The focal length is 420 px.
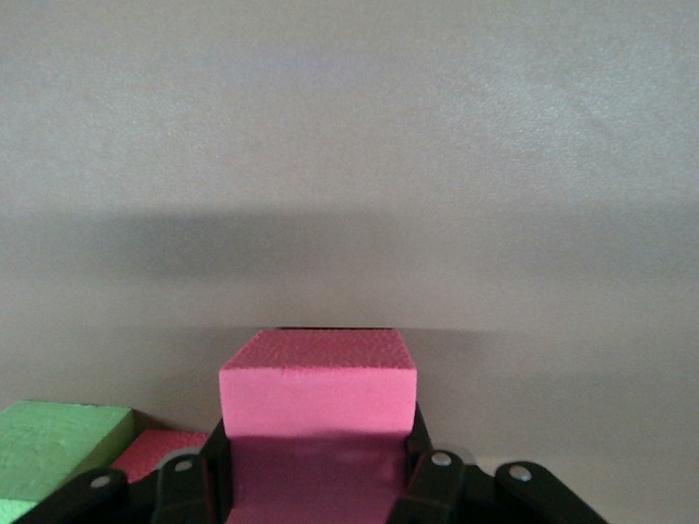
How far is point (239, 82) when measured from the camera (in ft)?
0.56

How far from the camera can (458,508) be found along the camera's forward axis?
0.317 ft

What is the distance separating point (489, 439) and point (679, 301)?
0.327ft

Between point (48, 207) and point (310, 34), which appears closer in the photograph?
point (310, 34)

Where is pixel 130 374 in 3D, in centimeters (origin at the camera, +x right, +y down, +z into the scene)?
(-10.7, 5.4, 20.3)

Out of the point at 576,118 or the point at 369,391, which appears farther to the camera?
the point at 576,118

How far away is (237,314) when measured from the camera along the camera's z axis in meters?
0.19

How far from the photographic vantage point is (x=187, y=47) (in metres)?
0.17

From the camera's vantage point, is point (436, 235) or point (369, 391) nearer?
point (369, 391)

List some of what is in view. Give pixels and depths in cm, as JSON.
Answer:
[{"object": "hot-pink block", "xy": [318, 384], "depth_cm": 12.2}]

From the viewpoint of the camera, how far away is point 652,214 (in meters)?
0.17

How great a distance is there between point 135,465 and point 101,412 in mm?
37

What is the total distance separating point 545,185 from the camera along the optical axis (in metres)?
0.17

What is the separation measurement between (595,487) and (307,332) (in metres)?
0.15

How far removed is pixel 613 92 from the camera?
6.33 inches

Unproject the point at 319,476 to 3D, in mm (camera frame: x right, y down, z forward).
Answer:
(-10, 64, 126)

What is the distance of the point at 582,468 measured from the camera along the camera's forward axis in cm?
19.2

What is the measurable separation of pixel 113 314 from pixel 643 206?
0.24m
